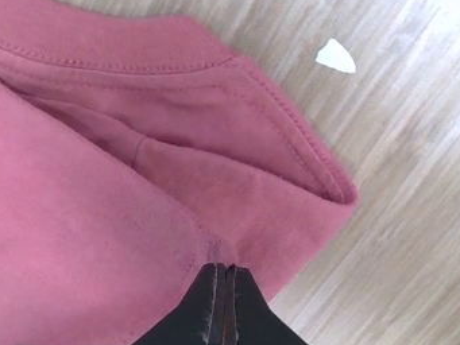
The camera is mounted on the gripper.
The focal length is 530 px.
If the left half of the photo were blacked out, could you still see the part of the cloth @ (27, 165)?
A) no
B) yes

A

For the shortest reach from an image edge to the cloth @ (27, 165), should the arm enter from the right or left edge?
A) right
B) left

B

